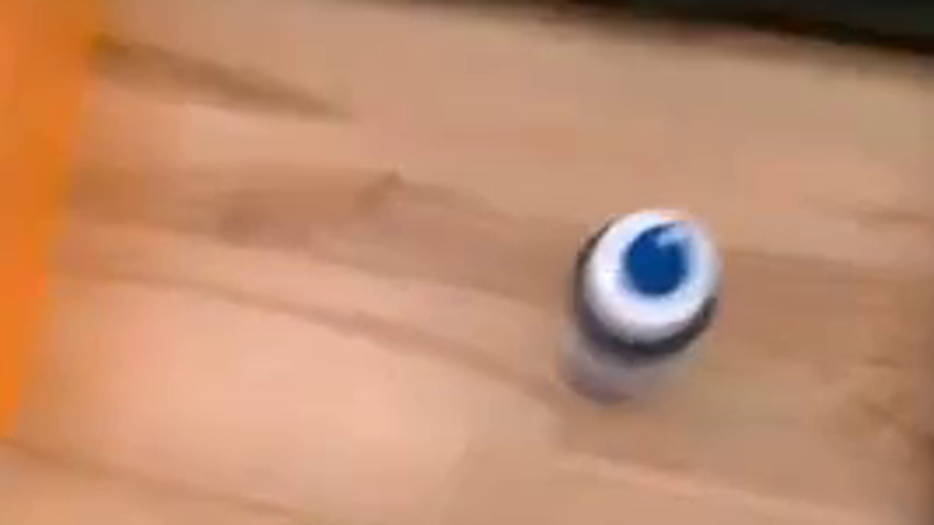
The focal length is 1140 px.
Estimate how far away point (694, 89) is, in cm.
35.5
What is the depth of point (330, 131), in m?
0.368
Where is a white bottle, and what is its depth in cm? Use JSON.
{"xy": [645, 278], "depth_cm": 25.7}
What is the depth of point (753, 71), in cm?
35.4
